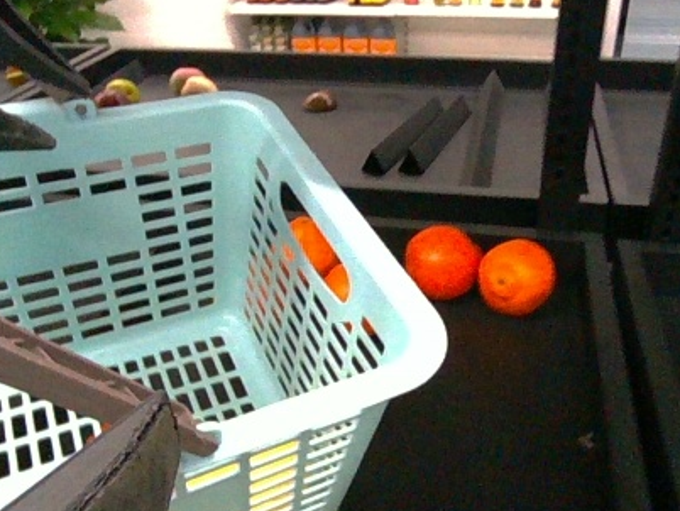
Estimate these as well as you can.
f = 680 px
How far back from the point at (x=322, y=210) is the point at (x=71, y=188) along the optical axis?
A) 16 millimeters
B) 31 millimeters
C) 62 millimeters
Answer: C
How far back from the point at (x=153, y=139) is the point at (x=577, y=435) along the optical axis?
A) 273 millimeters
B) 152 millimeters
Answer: B
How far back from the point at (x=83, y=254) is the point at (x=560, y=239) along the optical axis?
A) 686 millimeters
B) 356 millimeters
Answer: B
